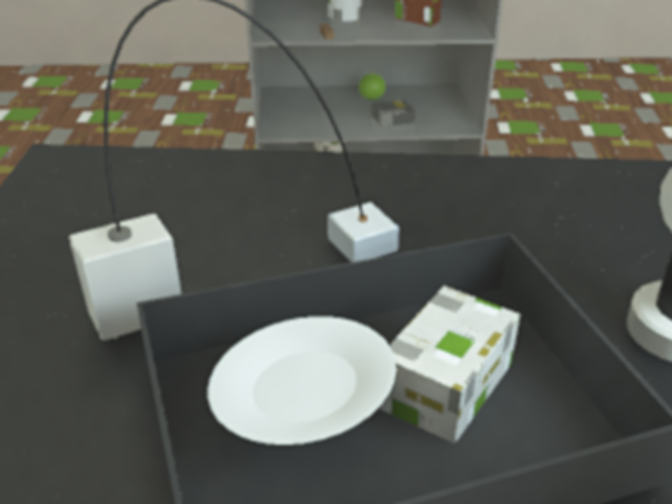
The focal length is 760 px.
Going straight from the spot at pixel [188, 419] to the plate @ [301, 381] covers one hundred seventeen millimetres.
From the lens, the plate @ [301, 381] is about six hundred seventy-four millimetres away.
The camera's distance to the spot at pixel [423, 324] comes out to seven hundred ten millimetres.
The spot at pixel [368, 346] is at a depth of six hundred eighty-eight millimetres.
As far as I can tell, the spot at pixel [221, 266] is nine hundred nine millimetres from the camera.
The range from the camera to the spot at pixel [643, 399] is six hundred thirty-eight millimetres.
